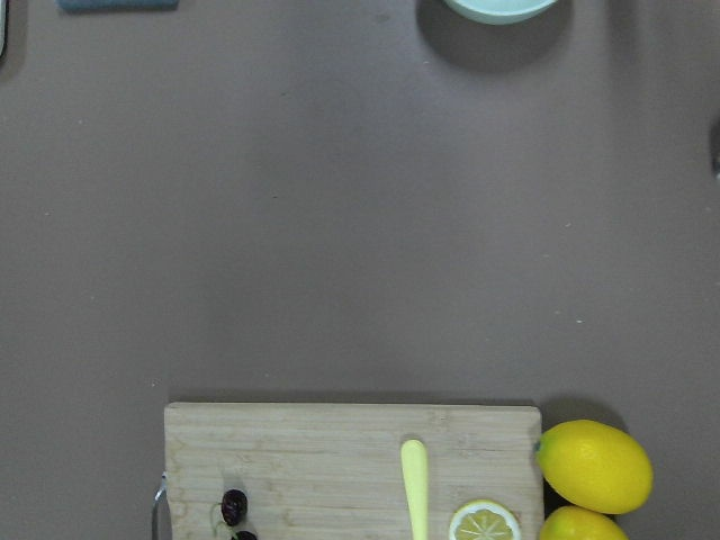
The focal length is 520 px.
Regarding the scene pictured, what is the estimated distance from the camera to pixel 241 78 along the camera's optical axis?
0.48m

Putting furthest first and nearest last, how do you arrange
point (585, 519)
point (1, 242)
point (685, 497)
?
point (1, 242) > point (685, 497) > point (585, 519)

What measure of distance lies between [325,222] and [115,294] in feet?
0.69

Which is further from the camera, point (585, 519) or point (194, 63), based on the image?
point (194, 63)

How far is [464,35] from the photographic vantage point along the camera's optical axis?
45.9 centimetres

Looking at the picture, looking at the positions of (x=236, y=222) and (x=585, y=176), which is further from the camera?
(x=236, y=222)

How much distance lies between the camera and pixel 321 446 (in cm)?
45.0

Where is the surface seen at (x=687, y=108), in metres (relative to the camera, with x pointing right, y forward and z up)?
(0.276, 0.438, 0.135)

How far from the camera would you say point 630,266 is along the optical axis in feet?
1.45

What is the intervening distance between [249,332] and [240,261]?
0.215 ft

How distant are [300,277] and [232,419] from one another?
13.9 cm

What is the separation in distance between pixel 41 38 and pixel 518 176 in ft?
1.55

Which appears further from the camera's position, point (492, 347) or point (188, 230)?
point (188, 230)

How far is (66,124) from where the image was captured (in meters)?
0.50

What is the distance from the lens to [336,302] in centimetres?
46.8

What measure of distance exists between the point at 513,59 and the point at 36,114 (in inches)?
17.75

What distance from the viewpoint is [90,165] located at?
1.623 feet

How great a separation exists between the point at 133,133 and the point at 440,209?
297 millimetres

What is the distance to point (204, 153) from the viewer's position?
483 mm

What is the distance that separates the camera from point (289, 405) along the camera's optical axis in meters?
0.46

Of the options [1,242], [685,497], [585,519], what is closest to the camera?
[585,519]

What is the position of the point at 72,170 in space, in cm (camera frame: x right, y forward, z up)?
(-27.6, 49.7, 9.4)

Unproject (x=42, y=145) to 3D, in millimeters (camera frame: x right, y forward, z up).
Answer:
(-308, 500, 118)
